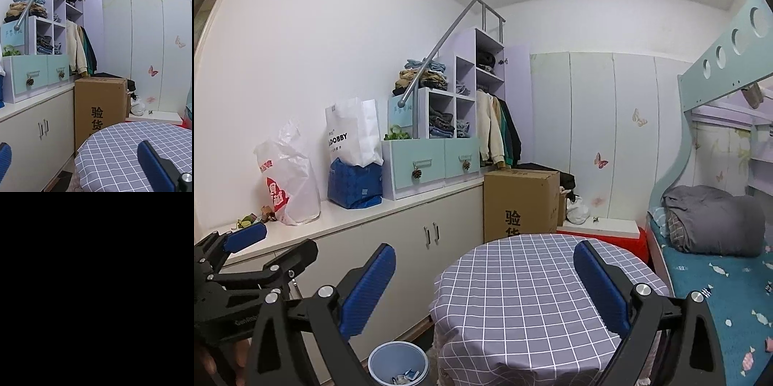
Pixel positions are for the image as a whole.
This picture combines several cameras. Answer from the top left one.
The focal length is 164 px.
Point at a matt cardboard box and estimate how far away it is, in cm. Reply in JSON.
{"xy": [99, 107], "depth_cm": 140.4}
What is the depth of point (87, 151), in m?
0.565
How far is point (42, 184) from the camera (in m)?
1.108
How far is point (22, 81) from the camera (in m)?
1.007
